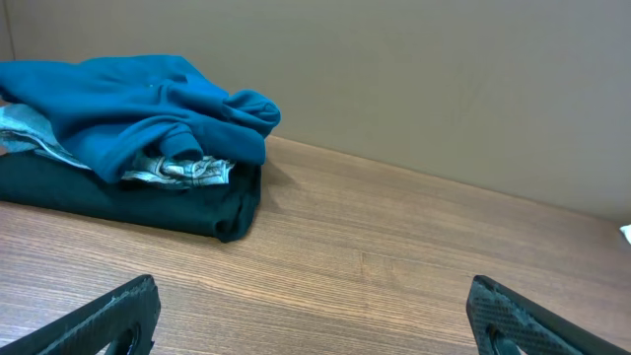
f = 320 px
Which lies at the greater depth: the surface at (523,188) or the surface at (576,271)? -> The surface at (523,188).
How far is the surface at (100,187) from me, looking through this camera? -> Approx. 326 millimeters.
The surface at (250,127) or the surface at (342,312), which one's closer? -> The surface at (342,312).
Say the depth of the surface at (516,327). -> Approx. 73 millimeters.
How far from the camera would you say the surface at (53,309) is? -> Approx. 242 millimeters.
